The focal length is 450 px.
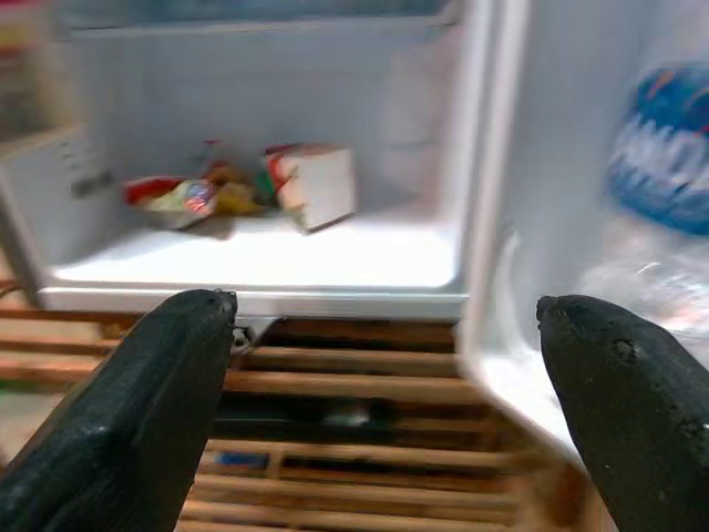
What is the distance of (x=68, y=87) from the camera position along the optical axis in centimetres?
40.8

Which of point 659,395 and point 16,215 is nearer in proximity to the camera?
point 659,395

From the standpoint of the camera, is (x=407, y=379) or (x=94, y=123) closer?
(x=407, y=379)

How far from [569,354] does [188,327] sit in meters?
0.071

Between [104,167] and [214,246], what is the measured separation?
0.487 feet

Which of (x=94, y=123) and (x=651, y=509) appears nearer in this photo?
(x=651, y=509)

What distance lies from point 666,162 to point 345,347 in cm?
30.0

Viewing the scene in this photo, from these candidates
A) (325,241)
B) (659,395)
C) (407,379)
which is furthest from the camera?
(325,241)

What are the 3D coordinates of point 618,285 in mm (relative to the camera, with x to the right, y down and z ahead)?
(99, 9, 164)

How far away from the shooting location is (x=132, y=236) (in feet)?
1.484

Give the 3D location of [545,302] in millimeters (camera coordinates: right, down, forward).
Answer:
(43, 9, 99)

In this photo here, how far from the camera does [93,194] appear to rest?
444 mm

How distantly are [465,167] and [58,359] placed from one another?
1.179ft

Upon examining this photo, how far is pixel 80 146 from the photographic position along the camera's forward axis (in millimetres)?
426

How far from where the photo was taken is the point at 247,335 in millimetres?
373

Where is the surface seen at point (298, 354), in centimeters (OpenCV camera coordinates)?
(-4.5, 7.6, 36.4)

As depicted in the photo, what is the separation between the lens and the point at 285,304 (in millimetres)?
382

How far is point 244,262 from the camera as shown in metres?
0.408

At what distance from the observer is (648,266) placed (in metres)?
0.156

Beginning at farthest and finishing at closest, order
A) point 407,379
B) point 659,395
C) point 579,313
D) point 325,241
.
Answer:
1. point 325,241
2. point 407,379
3. point 579,313
4. point 659,395

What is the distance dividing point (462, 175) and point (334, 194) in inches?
5.86

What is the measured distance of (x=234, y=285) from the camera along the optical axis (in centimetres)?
38.2

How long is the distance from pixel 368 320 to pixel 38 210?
0.303 meters
